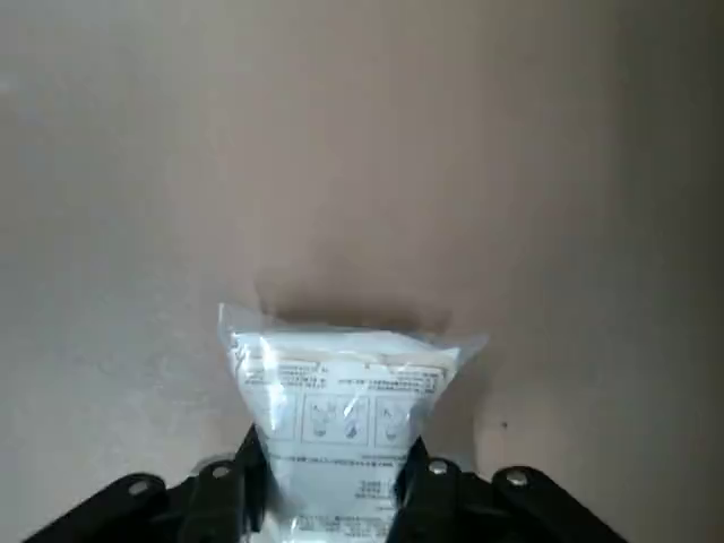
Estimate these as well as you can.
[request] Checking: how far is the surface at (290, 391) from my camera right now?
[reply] About 12.2 centimetres from the camera.
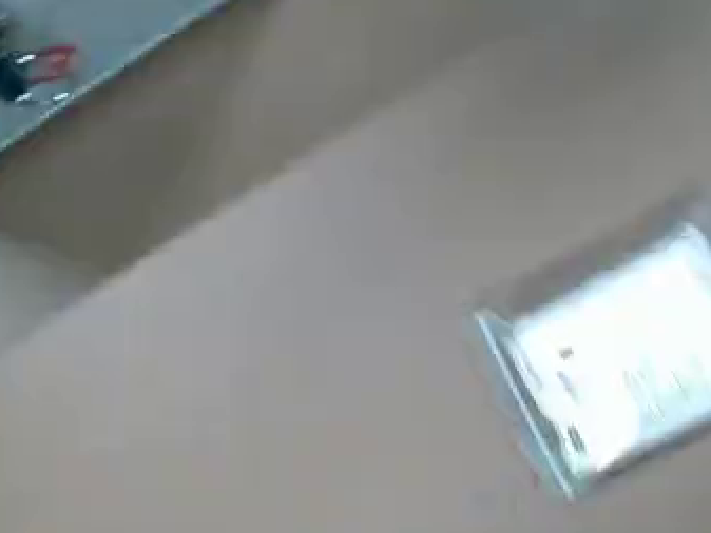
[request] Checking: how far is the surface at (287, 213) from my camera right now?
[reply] About 40.1 centimetres from the camera.
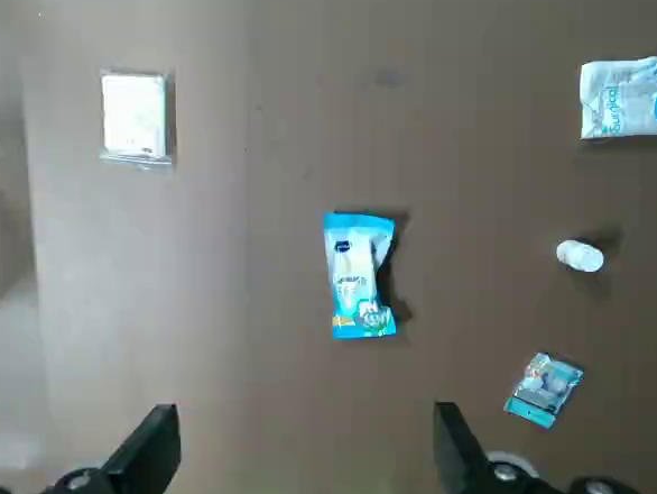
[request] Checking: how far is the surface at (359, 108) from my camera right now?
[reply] About 55.4 centimetres from the camera.
